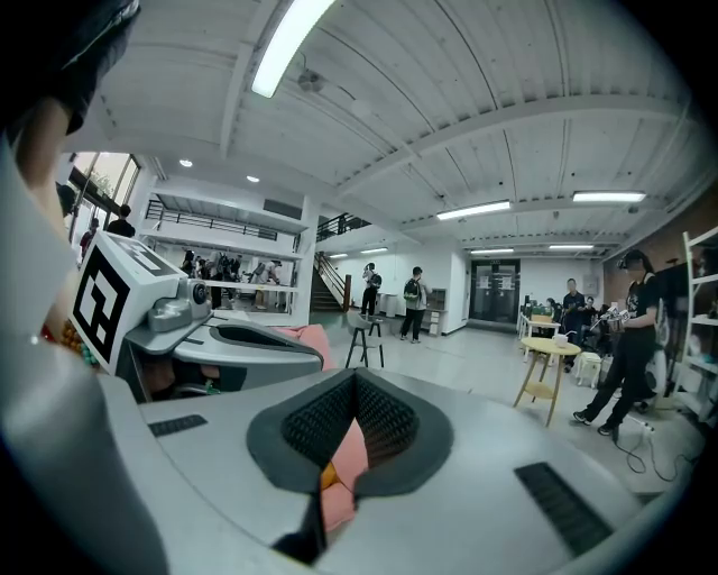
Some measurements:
point 358,318 depth value	2.27 meters
dist point 398,188 to point 477,180	1.32 meters
farther item, point 389,341 vs point 456,288	point 456,288
depth reading for point 387,146	1.82 meters
dist point 358,318 to point 456,288	3.83 meters
